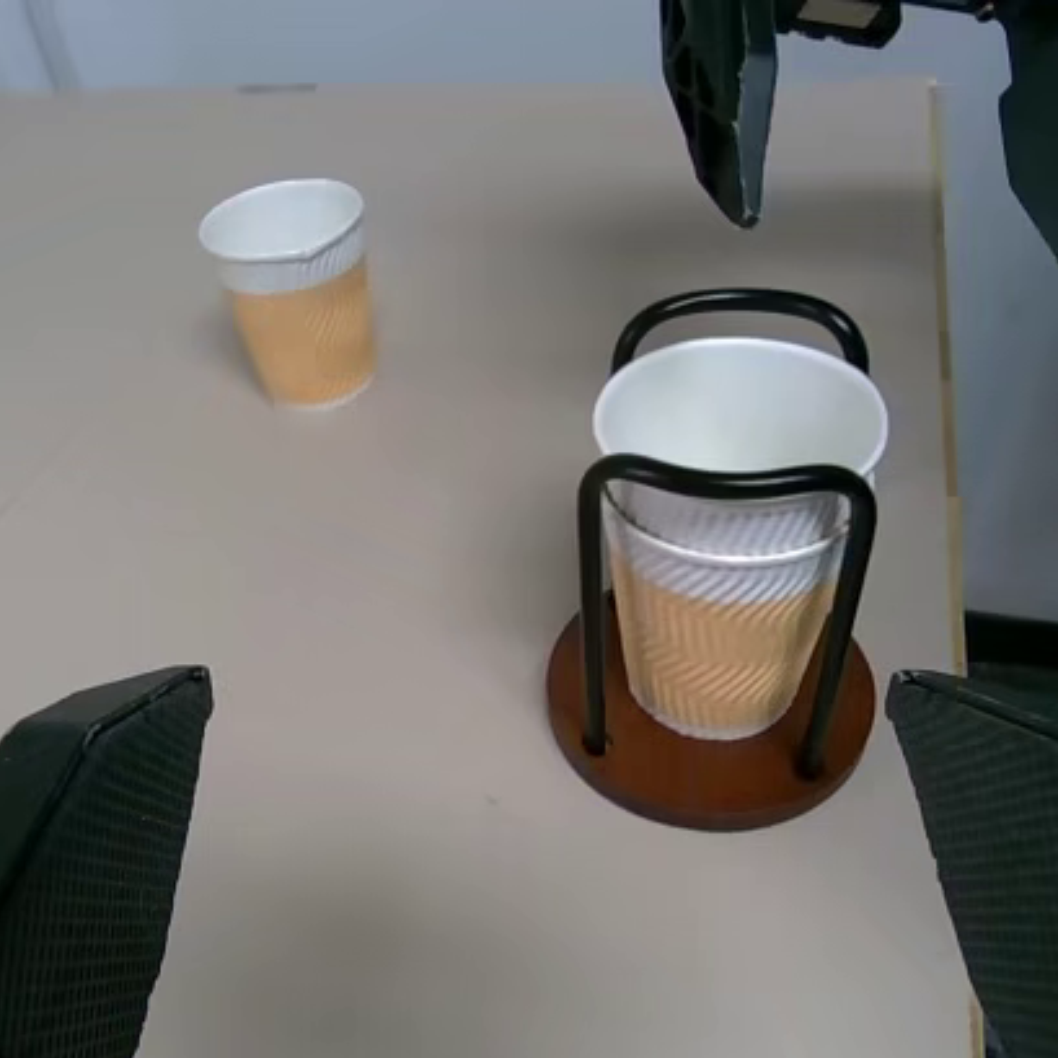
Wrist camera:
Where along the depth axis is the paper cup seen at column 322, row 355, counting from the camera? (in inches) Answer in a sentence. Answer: The depth of the paper cup seen at column 322, row 355 is 17.9 in.
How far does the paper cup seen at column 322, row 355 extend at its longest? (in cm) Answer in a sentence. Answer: At full length, the paper cup seen at column 322, row 355 measures close to 9.9 cm.
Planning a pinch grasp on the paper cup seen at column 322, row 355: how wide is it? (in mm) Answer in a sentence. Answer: The real-world width of the paper cup seen at column 322, row 355 is close to 59 mm.
